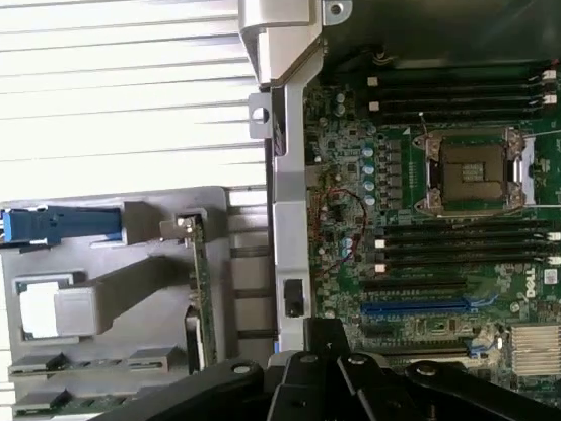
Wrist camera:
- How far is the point at (40, 275) from me, looking through this camera? A rough figure will do. Spell it out.
- Thirty-seven centimetres
- Which is farther out, the point at (147, 291) or the point at (161, 409)?
- The point at (147, 291)
- Estimate, in the real 3D scene, the distance from the point at (433, 115) to the point at (166, 302). A rough figure will do. Spell it out.
- Twenty-nine centimetres
- The point at (40, 275) to the point at (65, 367), how far? A rough figure will do. Spell it out.
- Nine centimetres
- depth of the point at (65, 367)
A rough figure will do. Spell it out.
- Thirty-six centimetres
